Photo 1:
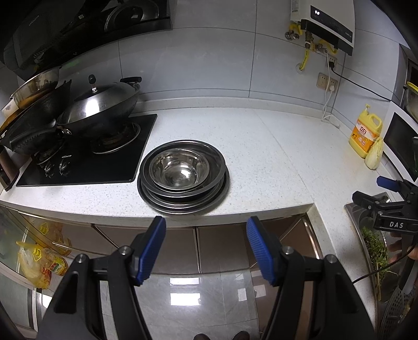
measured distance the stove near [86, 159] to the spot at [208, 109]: 53.5 cm
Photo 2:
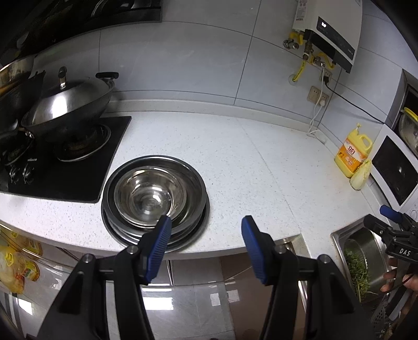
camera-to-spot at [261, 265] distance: 7.2 cm
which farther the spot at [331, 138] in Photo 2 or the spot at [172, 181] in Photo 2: the spot at [331, 138] in Photo 2
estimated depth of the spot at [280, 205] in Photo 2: 35.6 cm
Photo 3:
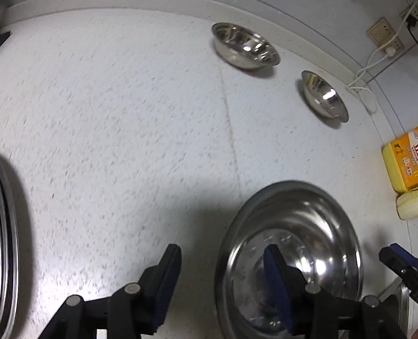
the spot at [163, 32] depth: 25.7 cm
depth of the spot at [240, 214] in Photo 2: 31.9 cm
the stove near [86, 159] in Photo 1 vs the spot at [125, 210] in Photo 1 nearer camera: the spot at [125, 210] in Photo 1
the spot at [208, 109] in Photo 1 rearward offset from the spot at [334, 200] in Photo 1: 34.8 cm
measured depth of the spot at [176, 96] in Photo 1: 65.9 cm
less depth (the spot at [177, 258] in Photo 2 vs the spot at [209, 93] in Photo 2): the spot at [177, 258] in Photo 2
